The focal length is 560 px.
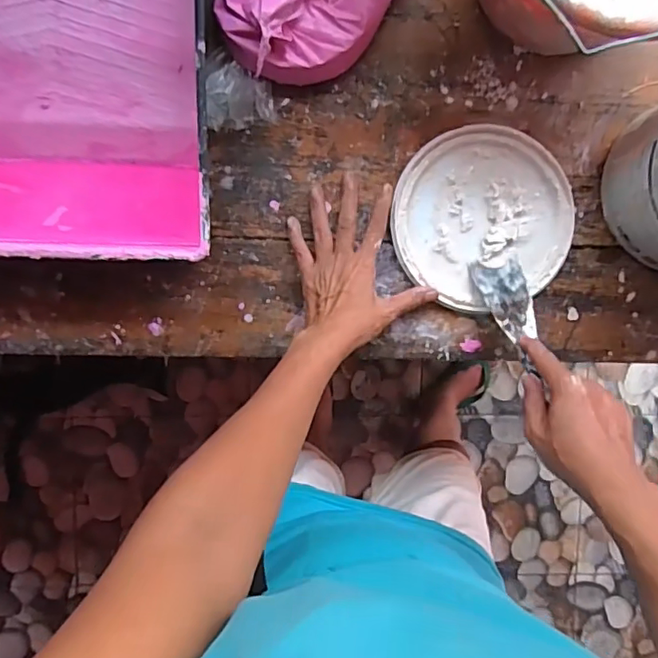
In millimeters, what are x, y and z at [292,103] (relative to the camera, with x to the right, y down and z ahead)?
(-35, -219, 541)

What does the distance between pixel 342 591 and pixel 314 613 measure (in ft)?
0.100

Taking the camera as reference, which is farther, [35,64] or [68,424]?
[68,424]

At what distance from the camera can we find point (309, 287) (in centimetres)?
53.5

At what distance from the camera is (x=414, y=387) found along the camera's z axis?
1308 mm

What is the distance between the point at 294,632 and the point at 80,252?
35.5 cm

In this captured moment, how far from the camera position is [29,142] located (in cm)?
49.8

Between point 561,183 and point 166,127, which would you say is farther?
point 561,183

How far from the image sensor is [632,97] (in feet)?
1.831

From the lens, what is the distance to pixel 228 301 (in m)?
0.555

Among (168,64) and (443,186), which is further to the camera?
(443,186)

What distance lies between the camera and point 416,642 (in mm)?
249

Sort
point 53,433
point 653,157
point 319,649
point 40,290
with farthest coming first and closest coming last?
point 53,433 > point 40,290 > point 653,157 > point 319,649

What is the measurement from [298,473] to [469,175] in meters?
0.365

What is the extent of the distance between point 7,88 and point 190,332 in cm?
26.3

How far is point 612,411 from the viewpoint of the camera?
41.8 cm

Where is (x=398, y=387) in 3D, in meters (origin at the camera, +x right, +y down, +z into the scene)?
(0.163, 0.136, 1.310)

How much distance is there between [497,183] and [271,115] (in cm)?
23.1

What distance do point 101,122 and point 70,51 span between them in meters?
0.061

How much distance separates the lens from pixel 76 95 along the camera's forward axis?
1.610 ft

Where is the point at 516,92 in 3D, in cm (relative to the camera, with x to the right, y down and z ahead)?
(18.5, -23.3, 54.8)

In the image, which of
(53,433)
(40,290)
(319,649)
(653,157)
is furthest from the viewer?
(53,433)

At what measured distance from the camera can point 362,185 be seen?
0.548 meters
